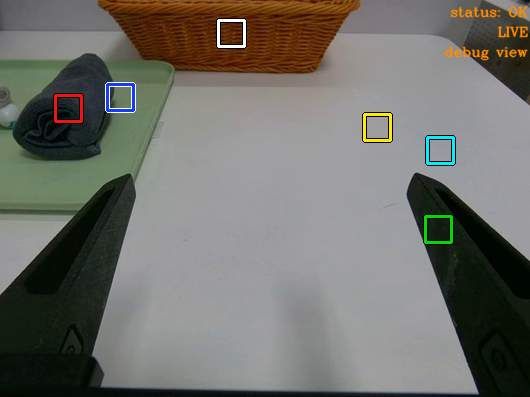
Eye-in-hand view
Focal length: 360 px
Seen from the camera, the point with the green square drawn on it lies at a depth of 10.2 centimeters.
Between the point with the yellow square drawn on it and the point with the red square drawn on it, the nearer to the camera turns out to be the point with the red square drawn on it.
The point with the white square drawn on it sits 40.6 centimeters from the camera.
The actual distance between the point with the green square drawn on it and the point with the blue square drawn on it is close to 37.2 centimeters.
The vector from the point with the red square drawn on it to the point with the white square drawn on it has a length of 21.2 centimeters.
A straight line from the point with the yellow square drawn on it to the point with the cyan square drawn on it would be 6.1 centimeters long.
